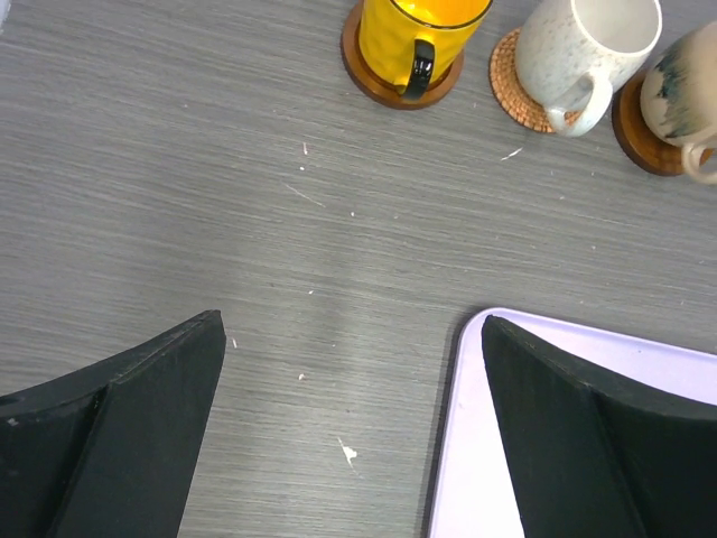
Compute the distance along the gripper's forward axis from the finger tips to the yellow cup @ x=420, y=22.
The yellow cup @ x=420, y=22: 23.0 cm.
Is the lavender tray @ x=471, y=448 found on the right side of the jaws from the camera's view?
Yes
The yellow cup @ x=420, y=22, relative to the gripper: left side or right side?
right
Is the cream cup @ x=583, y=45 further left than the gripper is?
No
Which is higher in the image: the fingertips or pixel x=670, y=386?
In the image, the fingertips appear higher than pixel x=670, y=386.
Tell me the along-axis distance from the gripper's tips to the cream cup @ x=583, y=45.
24.7 cm in the pointing direction.
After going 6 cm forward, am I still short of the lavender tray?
No
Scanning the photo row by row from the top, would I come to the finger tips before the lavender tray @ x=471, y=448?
Yes.
